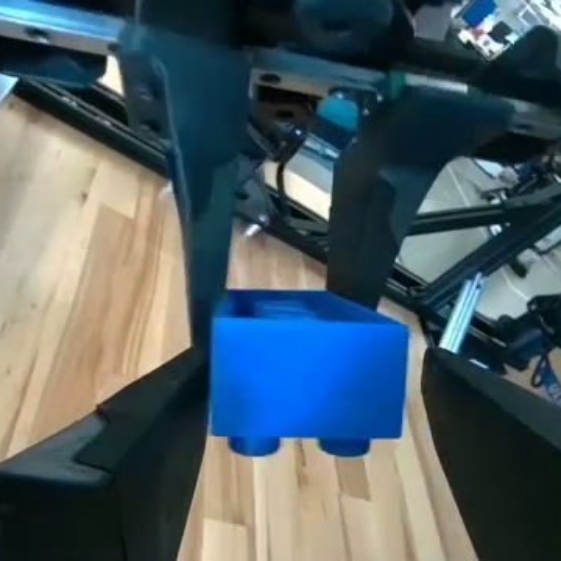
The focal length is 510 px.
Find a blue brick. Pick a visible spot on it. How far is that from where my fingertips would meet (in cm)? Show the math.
Where the fingertips would meet: at (327, 373), depth ≈ 11.0 cm
Blue brick: at (310, 352), depth ≈ 8.9 cm
Ahead = object depth − fingertip depth = 8.9 − 11.0 = -2.1 cm
Right of the fingertips ≈ -0.5 cm
Down from the fingertips ≈ -0.7 cm
Straight-line distance = √(ahead² + right² + down²) = √((-2.1)² + (-0.5)² + (-0.7)²) = 2.3 cm
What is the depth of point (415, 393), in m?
0.62
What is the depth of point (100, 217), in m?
0.45
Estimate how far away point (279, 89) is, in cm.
16.1
